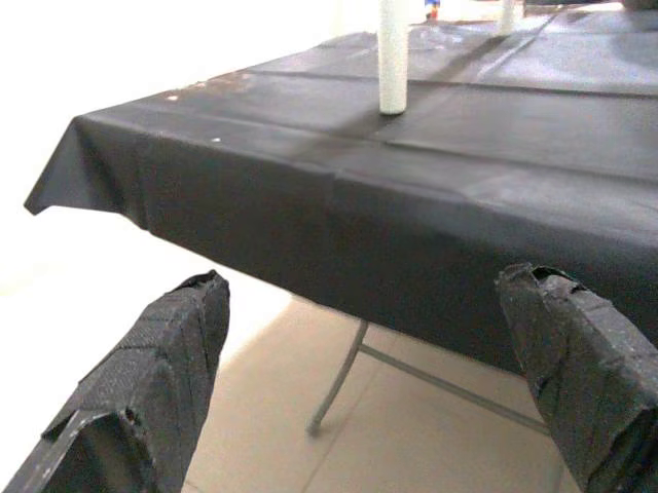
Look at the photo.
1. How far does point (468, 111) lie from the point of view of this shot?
363 mm.
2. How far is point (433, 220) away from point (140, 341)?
189 mm.
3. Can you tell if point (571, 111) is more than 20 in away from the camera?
No.
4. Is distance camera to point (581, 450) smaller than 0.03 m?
No.
